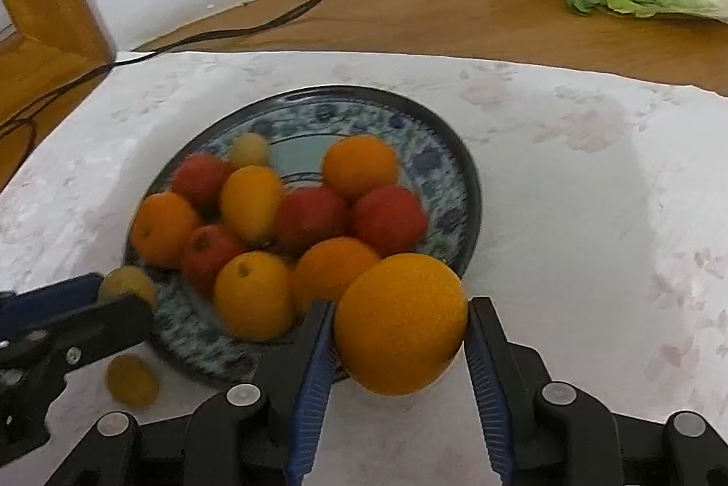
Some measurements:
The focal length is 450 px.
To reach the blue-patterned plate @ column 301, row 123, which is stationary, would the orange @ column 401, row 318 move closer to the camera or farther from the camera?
farther
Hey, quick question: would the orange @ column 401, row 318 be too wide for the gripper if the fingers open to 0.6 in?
yes
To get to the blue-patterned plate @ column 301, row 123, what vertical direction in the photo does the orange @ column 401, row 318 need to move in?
up
